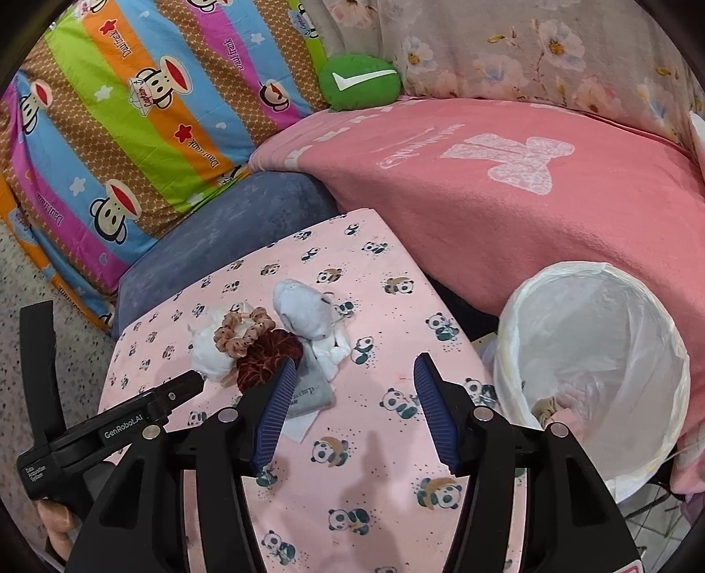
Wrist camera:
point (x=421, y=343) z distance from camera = 25.7 centimeters.
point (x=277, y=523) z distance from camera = 17.1 centimeters.
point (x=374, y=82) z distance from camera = 86.9 centimeters.
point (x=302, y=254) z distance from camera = 42.0 centimeters.
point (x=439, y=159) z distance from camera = 41.5 centimeters.
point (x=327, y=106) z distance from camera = 100.1 centimeters.
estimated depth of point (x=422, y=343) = 25.7 centimeters.
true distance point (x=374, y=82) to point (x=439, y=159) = 79.3 centimeters.
